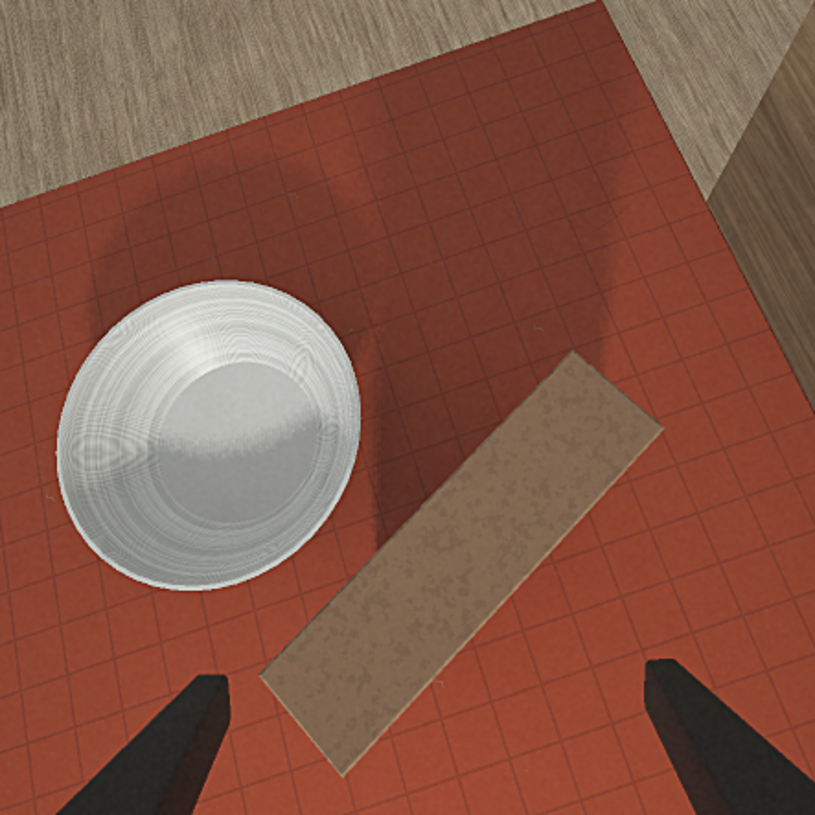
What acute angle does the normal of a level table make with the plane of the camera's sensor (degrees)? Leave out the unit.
74

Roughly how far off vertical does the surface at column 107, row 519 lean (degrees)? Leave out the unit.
36

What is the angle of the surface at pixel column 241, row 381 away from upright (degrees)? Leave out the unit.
90

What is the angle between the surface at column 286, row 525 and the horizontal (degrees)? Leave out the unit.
48

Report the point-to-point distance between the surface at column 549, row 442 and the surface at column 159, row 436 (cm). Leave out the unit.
27

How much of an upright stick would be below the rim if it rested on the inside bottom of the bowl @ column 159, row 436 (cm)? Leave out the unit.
4

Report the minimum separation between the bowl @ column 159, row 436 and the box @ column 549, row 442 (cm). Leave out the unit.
5

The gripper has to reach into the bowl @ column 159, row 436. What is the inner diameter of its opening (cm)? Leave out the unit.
16

